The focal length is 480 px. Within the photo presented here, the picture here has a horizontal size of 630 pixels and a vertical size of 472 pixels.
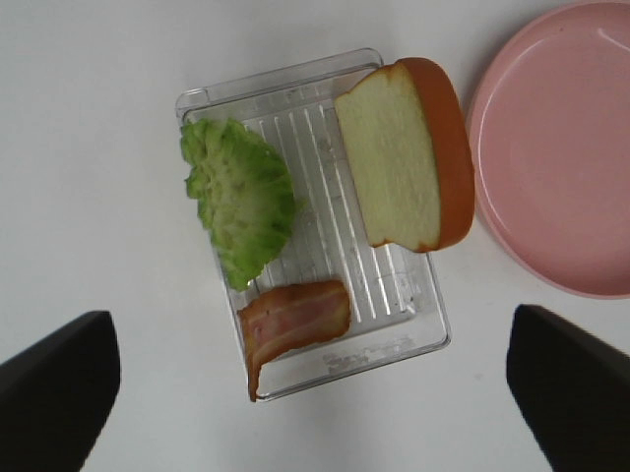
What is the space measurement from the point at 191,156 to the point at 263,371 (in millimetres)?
164

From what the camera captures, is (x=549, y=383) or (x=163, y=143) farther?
(x=163, y=143)

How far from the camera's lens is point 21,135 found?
1.095 ft

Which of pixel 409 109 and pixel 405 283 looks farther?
pixel 405 283

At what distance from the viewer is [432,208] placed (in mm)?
235

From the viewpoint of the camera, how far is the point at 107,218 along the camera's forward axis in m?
0.339

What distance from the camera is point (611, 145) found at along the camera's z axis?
0.367m

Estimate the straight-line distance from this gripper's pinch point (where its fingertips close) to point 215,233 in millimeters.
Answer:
176

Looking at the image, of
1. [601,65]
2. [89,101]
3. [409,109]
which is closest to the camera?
[409,109]

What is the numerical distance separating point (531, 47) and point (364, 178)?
16.0 cm

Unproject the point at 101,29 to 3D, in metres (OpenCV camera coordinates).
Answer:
(-0.146, -0.128, 0.339)

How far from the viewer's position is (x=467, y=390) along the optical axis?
0.361 m

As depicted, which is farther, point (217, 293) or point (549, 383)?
point (217, 293)

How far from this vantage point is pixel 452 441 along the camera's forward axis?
359 mm

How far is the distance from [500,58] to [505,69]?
17mm

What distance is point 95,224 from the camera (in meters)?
0.338

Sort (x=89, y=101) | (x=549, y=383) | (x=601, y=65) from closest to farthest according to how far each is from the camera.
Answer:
(x=549, y=383)
(x=89, y=101)
(x=601, y=65)

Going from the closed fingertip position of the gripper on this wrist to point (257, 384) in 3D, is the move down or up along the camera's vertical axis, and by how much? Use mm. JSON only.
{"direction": "down", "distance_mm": 74}

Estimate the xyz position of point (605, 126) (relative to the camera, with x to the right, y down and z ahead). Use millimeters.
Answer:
(219, -66, 367)

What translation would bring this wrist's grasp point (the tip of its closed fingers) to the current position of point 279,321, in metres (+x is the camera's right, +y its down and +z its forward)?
(-0.024, 0.044, 0.222)

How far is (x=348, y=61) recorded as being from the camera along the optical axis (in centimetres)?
30.6

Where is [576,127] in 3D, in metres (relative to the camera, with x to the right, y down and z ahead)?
(0.196, -0.065, 0.365)

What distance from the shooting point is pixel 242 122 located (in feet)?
1.141

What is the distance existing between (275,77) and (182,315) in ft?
0.575

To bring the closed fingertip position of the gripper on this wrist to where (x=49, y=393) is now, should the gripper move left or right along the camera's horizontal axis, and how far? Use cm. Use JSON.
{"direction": "left", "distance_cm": 4.9}

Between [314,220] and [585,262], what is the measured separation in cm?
20.2

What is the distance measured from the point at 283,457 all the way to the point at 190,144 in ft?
0.752
